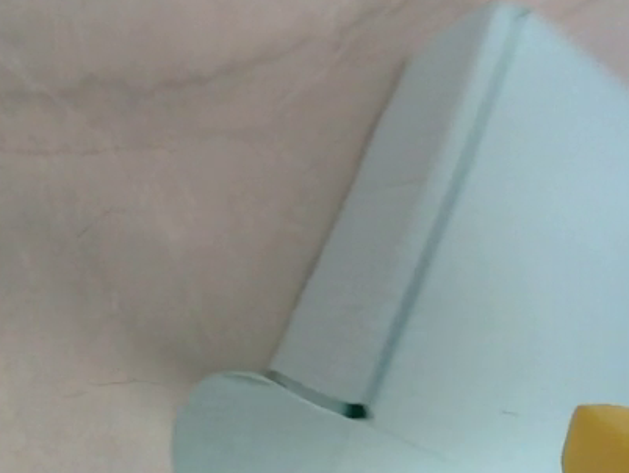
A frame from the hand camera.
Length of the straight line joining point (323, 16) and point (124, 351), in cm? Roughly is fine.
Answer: Roughly 11 centimeters.
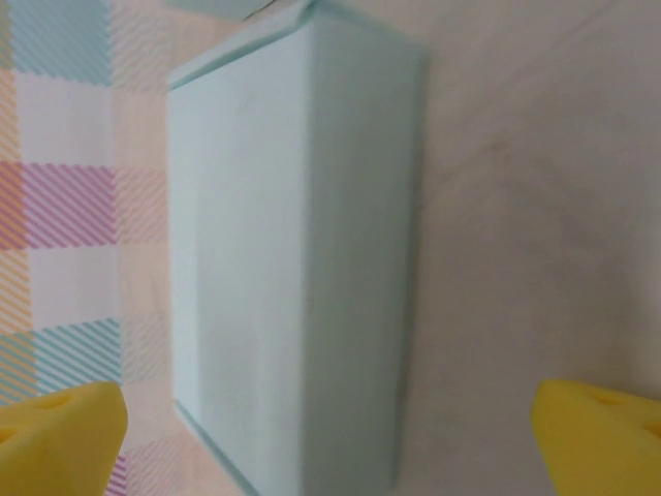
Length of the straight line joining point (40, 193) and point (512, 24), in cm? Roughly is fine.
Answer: Roughly 47 centimeters.
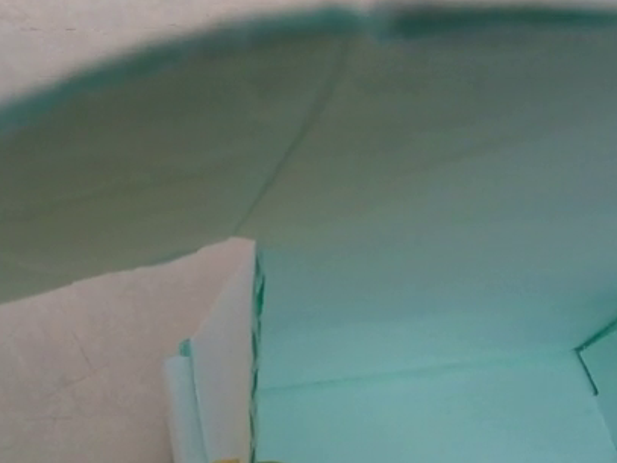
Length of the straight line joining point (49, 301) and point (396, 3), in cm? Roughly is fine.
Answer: Roughly 22 centimeters.
